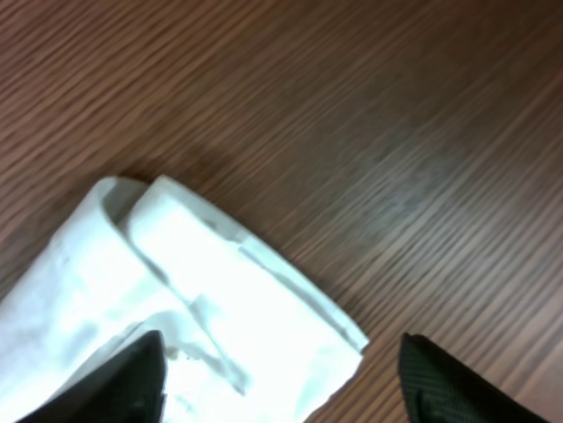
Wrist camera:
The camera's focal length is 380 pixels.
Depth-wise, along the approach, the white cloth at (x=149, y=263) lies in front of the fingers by 2.1 in.
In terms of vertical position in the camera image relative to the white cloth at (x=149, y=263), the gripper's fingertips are further down.
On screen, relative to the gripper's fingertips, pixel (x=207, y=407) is lower.
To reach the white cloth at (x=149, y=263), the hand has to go left.
